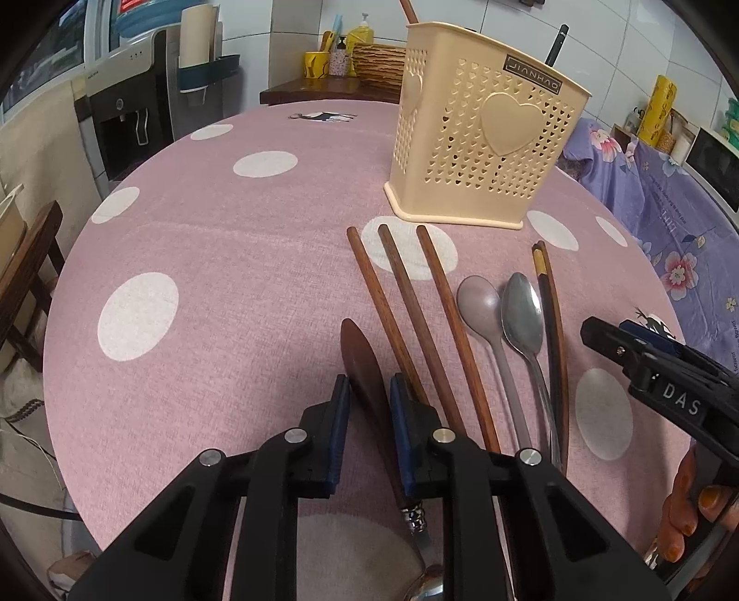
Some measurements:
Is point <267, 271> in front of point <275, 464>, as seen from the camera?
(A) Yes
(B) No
(B)

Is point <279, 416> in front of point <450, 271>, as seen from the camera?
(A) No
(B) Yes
(B)

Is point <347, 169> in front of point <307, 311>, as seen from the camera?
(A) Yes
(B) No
(B)

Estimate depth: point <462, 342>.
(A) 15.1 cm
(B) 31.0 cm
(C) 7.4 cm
(A)

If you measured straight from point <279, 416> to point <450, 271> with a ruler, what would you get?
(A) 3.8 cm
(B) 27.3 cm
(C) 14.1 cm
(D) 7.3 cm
(C)

